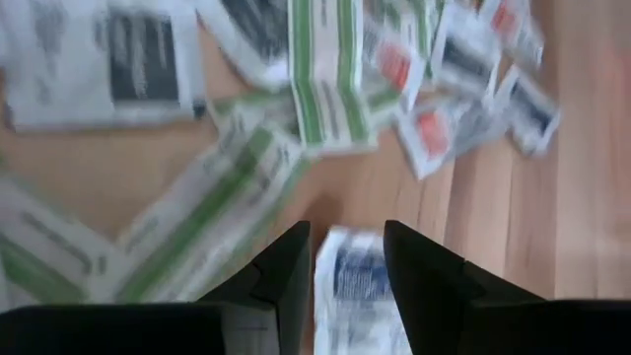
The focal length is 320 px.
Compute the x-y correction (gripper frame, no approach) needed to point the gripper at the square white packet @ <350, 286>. 0.2 cm right, then 3.1 cm down
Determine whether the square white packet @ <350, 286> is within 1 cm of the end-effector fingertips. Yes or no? no
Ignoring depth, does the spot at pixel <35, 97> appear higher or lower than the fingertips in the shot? higher
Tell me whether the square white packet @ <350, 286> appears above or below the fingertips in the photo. below
